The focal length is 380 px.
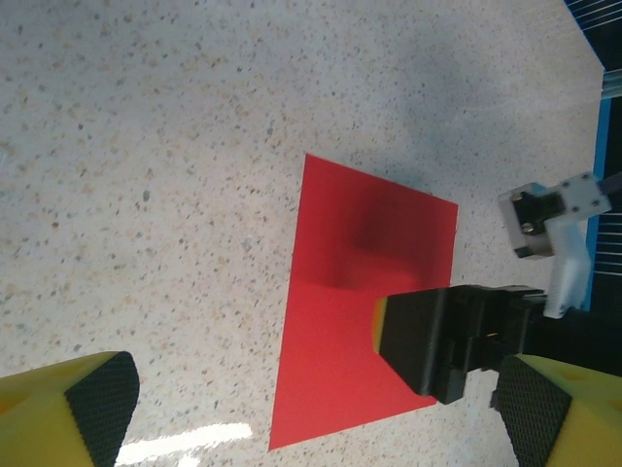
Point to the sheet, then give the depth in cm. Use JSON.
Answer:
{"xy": [350, 292], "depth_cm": 28.6}

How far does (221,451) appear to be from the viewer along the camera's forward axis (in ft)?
0.731

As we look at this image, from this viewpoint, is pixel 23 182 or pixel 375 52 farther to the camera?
pixel 375 52

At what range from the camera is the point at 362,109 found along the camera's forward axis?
285 mm

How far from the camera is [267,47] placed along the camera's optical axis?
0.232 meters

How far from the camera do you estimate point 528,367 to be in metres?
0.080

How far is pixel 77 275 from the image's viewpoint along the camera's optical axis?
0.567 ft

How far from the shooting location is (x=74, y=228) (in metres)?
0.172

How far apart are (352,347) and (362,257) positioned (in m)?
0.069

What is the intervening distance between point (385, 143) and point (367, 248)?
0.281ft

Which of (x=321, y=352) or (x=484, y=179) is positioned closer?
(x=321, y=352)

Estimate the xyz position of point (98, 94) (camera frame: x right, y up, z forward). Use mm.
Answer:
(-99, 65, 175)

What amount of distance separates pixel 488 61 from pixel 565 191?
269 mm

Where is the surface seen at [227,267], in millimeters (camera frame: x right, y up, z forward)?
(-48, -20, 221)

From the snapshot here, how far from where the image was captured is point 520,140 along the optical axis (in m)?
0.462

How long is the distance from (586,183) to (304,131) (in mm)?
163

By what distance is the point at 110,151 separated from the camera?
7.06 inches

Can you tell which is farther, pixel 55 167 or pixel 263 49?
pixel 263 49
